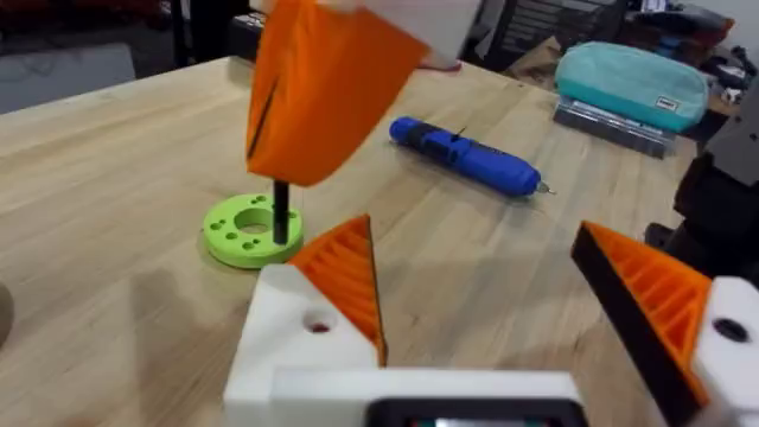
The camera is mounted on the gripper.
<question>Give your best guess for how wide the blue screwdriver seen at <480, 161> is. Give it in cm.</question>
<answer>Something like 4.1 cm.</answer>
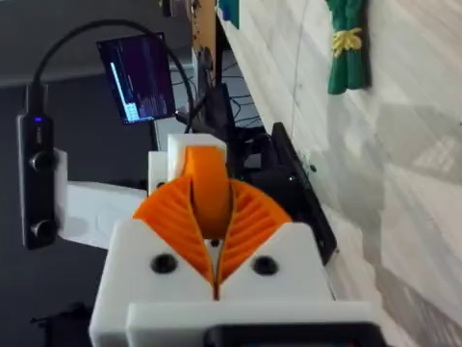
<question>Give your best guess for how wide the monitor seen at <135, 57> is. Give it in cm.</question>
<answer>Something like 37.0 cm.</answer>
